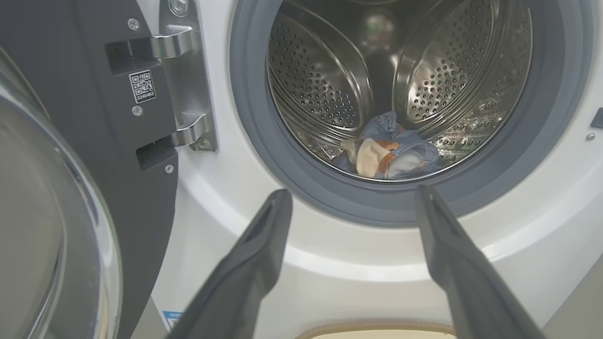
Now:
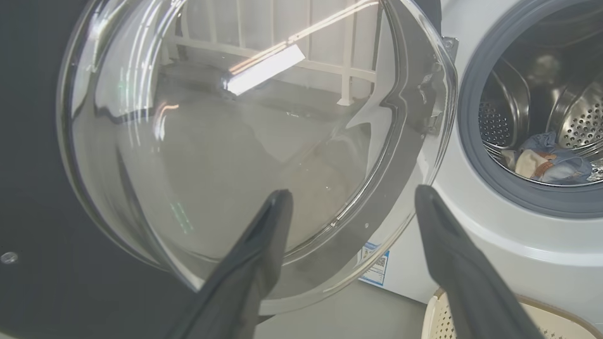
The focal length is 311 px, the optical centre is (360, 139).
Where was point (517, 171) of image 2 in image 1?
[358, 169]
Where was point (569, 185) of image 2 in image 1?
[418, 178]
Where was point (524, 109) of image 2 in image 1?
[364, 82]
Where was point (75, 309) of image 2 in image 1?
out of view
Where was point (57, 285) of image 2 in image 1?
out of view
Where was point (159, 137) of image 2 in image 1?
out of view
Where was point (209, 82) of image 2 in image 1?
out of view
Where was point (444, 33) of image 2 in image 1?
out of view
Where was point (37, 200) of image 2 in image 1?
out of view
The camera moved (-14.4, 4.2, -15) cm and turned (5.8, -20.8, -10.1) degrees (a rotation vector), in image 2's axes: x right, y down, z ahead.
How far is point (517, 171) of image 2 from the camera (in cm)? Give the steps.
Same point in image 1: (358, 169)
Lens distortion: small
With the camera's turn undone = (358, 169) rotated by (-5.8, 20.8, 10.1) degrees = (467, 214)
Shift in x = 467 - 517 = -50 px
Pixels from centre = 467 - 360 = 107 px
Depth = (focal length * move right - pixels from centre * move ahead) / shift = (311 * (-14.4) - 107 * (-15)) / (-50) = (-4478.4 - (-1605)) / (-50) = -2873.4 / (-50) = 57.5 cm
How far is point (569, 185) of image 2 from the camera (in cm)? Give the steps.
Same point in image 1: (418, 178)
Lens distortion: small
With the camera's turn undone = (418, 178) rotated by (-5.8, 20.8, 10.1) degrees = (539, 241)
Shift in y = 241 - 185 = 56 px
Pixels from centre = 241 - 139 = 102 px
Depth = (focal length * move down - pixels from centre * move ahead) / shift = (311 * 4.2 - 102 * (-15)) / 56 = (1306.2 - (-1530)) / 56 = 2836.2 / 56 = 50.6 cm
